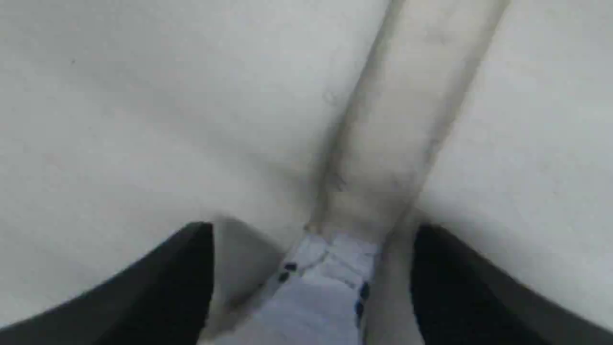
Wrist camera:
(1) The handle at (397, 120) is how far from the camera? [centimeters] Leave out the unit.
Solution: 10.5
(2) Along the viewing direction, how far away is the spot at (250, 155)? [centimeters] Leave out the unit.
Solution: 12.0
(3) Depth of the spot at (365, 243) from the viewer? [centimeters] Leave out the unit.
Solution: 10.6
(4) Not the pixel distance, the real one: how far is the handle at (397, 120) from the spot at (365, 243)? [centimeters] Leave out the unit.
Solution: 3.1
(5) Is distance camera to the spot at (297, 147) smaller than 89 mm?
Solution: Nope.
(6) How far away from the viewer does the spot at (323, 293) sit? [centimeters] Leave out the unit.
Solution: 10.4
